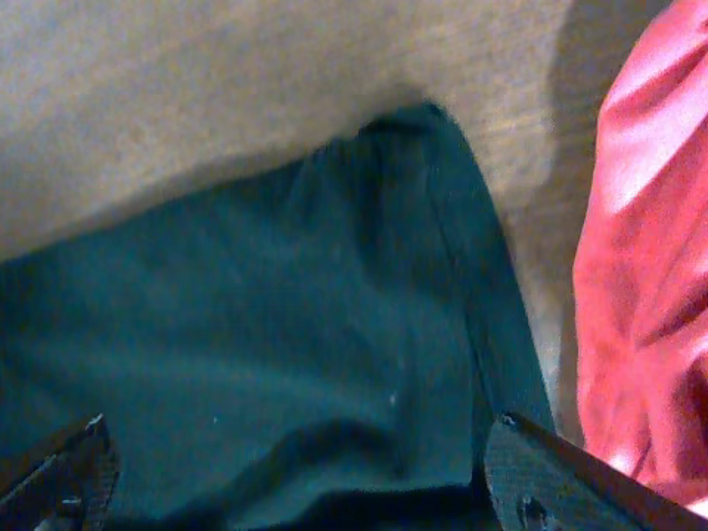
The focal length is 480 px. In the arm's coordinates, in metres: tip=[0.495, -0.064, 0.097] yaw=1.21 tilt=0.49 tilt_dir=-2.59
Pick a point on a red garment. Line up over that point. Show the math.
Red garment: at (676, 258)
Where the gripper would land: (401, 322)
Gap right in the picture ≈ 0.075 m
Gap up in the picture ≈ 0.033 m
Picture right, in the arm's axes = (cos(yaw), sin(yaw)) = (cos(1.21), sin(1.21)) = (0.353, 0.936)
Picture up, in the arm's axes = (-sin(yaw), cos(yaw)) = (-0.936, 0.353)
Move = gap right × picture right + gap up × picture up = 0.075 × (0.353, 0.936) + 0.033 × (-0.936, 0.353) = (-0.004, 0.082) m
Target = tip + move = (0.495, -0.064) + (-0.004, 0.082) = (0.491, 0.018) m
Length of the move = √((-0.004)² + 0.082²) = 0.082 m
Lined up already (within 0.02 m)? 0.082 ≥ 0.02, so no
